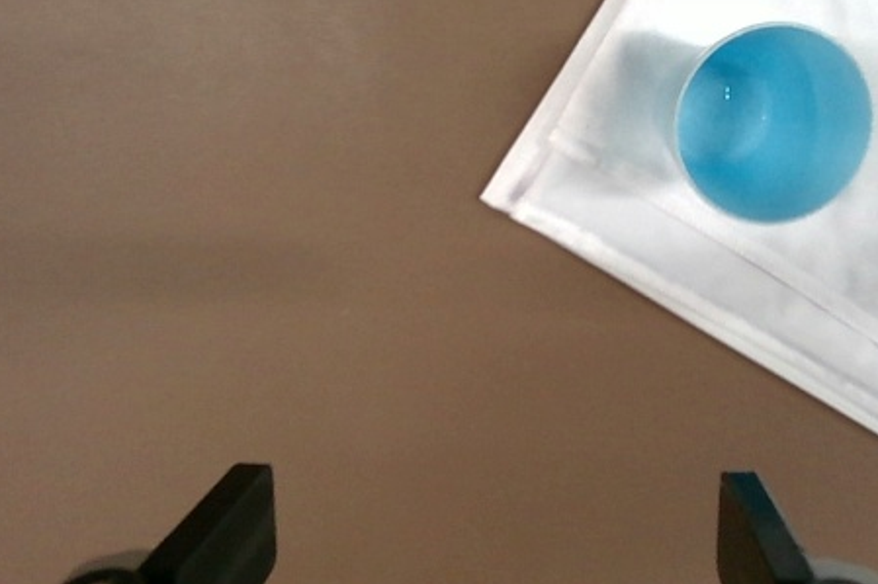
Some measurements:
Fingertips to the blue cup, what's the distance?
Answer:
9.9 inches
